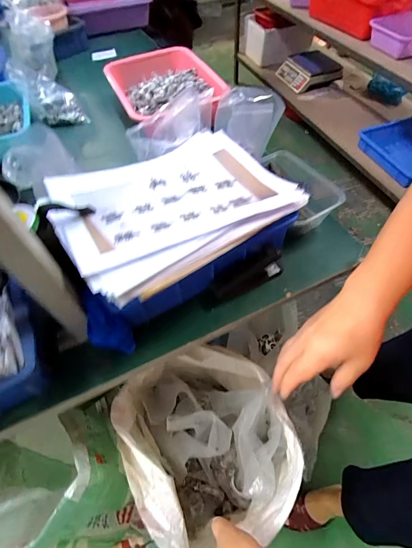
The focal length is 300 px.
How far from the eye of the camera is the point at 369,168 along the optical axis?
1.415 meters

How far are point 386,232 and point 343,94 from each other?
163.0 centimetres

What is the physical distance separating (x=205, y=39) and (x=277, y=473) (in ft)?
8.789

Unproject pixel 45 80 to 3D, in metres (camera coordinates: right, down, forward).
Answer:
(-0.400, -0.481, 0.739)

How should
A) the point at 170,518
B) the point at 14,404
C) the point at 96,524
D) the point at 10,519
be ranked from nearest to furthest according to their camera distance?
the point at 14,404
the point at 170,518
the point at 10,519
the point at 96,524

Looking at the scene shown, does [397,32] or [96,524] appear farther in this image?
[397,32]

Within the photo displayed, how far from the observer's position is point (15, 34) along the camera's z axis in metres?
0.810

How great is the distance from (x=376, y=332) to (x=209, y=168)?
0.326 m

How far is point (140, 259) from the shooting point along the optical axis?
0.325 meters

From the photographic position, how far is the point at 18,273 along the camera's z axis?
0.933 ft

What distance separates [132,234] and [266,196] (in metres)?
0.191

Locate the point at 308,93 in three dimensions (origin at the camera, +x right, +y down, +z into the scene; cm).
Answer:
(54.0, -96.0, 157.4)

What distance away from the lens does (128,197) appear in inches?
16.31

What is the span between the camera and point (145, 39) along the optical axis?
119.0cm

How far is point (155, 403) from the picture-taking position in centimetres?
61.3

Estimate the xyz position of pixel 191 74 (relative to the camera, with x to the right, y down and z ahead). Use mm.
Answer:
(-34, -481, 717)

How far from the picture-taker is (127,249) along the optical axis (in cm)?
33.7

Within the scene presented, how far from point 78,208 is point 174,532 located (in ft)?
1.488

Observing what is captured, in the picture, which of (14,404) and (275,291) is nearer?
(14,404)

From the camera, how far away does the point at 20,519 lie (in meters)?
0.567

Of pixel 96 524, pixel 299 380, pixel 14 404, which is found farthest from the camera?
pixel 96 524

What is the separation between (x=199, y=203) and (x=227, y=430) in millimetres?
376
